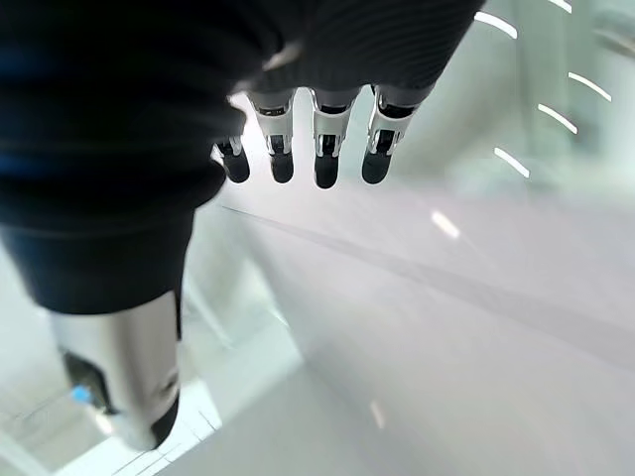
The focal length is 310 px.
The range from the camera to the spot at pixel (x=80, y=333) is 70 millimeters.
Compared with the spot at pixel (x=172, y=70), the spot at pixel (x=349, y=42) is farther from the lens by 25 millimeters.
As the crow flies, the spot at pixel (x=128, y=216) to the spot at pixel (x=218, y=174) is 25 millimeters.
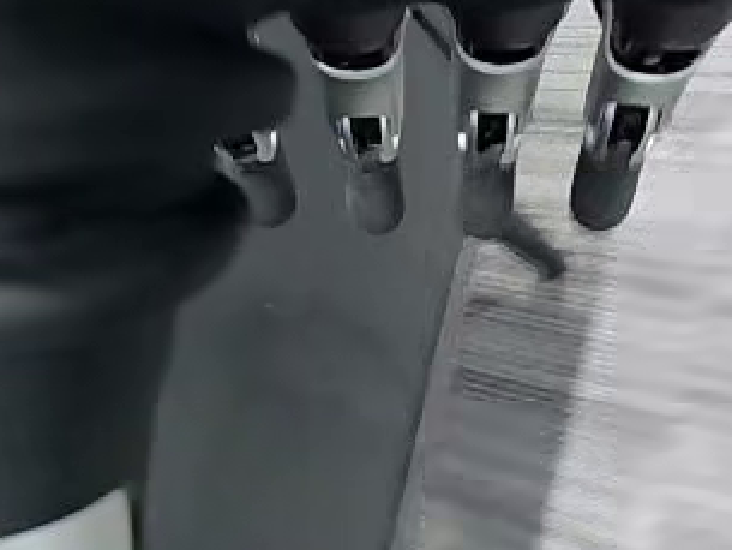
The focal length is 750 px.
The range from the camera to the spot at pixel (x=54, y=335) is 62 millimeters.
Compared with the spot at pixel (x=80, y=15), the spot at pixel (x=606, y=495) is farther from the lens by 530 millimeters.
As the crow flies, the spot at pixel (x=54, y=335) to the spot at pixel (x=97, y=8) is 24 millimeters.
